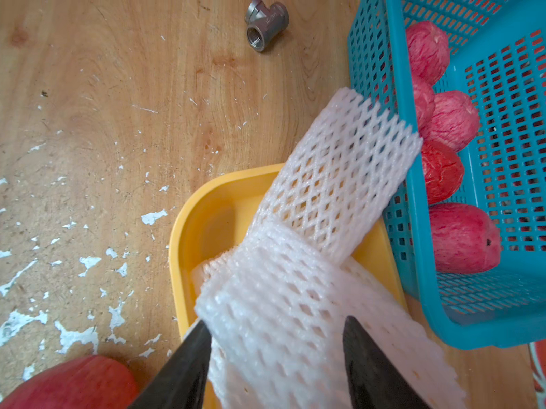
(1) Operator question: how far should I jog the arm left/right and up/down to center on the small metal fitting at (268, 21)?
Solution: 13mm left / 136mm up
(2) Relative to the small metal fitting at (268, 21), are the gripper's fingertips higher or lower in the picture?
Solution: lower
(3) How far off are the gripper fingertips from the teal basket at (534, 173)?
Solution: about 368mm
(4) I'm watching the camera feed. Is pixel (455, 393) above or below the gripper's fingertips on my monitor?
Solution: below
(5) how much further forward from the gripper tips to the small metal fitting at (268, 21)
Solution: about 233mm
